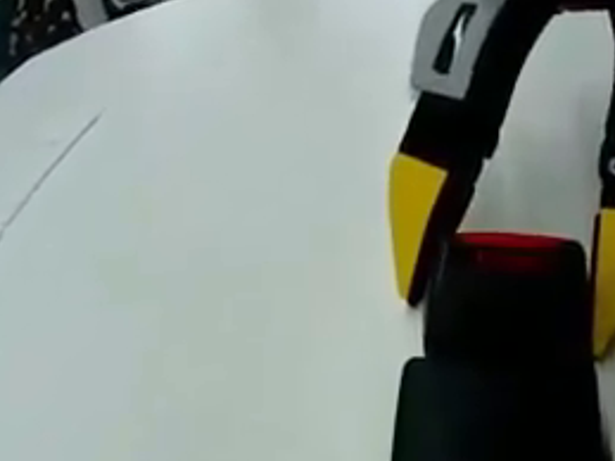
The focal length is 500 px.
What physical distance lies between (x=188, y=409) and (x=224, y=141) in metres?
0.175

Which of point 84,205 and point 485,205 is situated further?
point 84,205

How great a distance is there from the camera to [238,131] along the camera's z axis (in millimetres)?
308

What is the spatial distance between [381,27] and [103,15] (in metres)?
4.098

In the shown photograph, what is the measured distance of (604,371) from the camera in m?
0.134

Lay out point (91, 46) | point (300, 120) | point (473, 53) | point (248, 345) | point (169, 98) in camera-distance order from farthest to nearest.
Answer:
point (91, 46)
point (169, 98)
point (300, 120)
point (248, 345)
point (473, 53)

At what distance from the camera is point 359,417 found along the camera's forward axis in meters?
0.150

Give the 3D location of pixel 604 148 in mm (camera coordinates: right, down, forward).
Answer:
(87, -27, 131)

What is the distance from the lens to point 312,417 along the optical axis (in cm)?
15.5

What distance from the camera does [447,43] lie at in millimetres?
161

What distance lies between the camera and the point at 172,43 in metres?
0.517

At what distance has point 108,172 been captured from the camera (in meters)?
0.323

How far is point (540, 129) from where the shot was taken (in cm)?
23.8

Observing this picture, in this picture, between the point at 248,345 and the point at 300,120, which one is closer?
the point at 248,345

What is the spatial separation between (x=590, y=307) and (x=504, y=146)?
120 millimetres

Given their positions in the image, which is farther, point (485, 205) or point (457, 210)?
point (485, 205)

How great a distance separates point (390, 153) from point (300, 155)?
49 mm

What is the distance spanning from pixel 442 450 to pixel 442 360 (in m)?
0.028

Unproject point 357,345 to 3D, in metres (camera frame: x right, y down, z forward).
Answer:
(0.017, 0.039, 0.170)

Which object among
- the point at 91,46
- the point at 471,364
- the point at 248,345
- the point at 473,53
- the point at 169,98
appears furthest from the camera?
the point at 91,46

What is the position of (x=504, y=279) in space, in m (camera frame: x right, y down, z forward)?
(0.056, 0.014, 0.135)

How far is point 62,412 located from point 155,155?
0.575 feet

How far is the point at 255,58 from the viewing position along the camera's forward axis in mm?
401
